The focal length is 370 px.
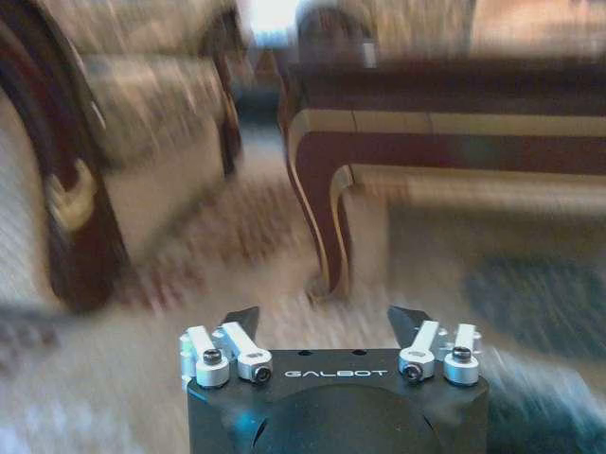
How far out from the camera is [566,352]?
69.3cm

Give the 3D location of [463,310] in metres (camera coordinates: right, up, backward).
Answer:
(0.330, -0.162, -0.800)

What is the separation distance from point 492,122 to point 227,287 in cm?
64.3

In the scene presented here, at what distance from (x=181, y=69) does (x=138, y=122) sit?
25.8cm

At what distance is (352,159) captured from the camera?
0.623 meters

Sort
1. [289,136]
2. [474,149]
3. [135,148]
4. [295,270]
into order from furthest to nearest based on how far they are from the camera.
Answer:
[295,270], [135,148], [289,136], [474,149]

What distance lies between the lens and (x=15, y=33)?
550 mm

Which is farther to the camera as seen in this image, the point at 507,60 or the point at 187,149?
the point at 187,149

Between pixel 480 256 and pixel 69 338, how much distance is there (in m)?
0.965

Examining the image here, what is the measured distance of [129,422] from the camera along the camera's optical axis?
58.6 centimetres

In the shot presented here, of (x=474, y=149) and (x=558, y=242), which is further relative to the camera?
(x=558, y=242)

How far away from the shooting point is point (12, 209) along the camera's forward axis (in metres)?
0.663

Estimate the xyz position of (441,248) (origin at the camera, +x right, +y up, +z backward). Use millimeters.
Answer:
(358, -36, -1009)

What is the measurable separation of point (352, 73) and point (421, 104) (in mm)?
111

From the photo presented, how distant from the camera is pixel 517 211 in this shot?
1.182 metres

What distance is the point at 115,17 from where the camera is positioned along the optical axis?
1201mm

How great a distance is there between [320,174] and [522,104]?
1.034ft

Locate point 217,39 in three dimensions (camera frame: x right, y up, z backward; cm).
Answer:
(-30.0, 64.5, -122.4)

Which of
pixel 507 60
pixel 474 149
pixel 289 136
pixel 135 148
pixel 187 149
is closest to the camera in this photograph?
pixel 507 60

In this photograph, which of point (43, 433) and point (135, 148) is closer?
point (43, 433)

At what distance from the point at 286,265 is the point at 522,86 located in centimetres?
63.9

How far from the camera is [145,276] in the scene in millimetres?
921

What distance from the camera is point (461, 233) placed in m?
1.078
